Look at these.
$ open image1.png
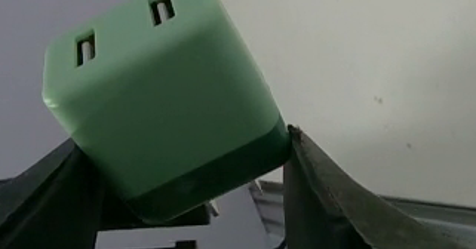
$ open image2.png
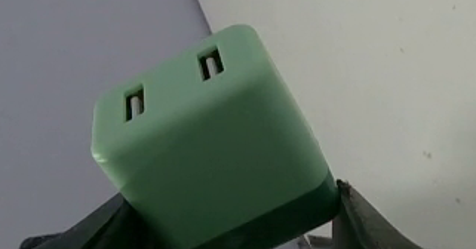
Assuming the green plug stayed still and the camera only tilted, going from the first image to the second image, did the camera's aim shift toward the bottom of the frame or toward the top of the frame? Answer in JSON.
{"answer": "toward the top of the frame"}
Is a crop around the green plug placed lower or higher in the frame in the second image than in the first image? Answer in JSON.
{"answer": "lower"}
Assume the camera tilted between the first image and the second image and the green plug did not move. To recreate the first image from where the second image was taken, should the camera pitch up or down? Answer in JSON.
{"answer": "down"}
